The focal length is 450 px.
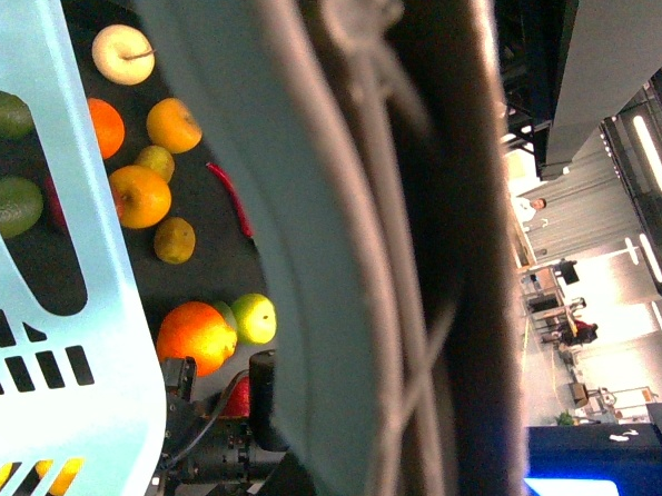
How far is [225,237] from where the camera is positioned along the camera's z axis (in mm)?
750

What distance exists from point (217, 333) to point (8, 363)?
13.18 inches

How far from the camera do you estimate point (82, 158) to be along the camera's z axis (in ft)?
0.630

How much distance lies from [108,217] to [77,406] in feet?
0.342

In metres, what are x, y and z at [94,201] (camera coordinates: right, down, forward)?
(-0.105, -0.021, 0.196)

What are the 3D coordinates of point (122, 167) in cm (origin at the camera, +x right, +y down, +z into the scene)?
(-29.1, -11.3, 61.9)

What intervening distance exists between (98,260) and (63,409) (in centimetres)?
8.9

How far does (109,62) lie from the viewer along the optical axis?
618mm

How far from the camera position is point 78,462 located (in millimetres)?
238

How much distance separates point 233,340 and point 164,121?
13.29 inches

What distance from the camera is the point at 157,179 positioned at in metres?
0.573

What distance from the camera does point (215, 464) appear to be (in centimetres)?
35.1

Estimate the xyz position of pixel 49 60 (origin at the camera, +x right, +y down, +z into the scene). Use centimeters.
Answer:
(-11.8, -7.9, 18.5)

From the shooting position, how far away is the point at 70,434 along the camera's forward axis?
0.747ft

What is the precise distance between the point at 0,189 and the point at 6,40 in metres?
0.313

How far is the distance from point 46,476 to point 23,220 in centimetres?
30.9

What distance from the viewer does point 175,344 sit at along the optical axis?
53.9cm

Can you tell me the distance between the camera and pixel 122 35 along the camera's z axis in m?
0.615
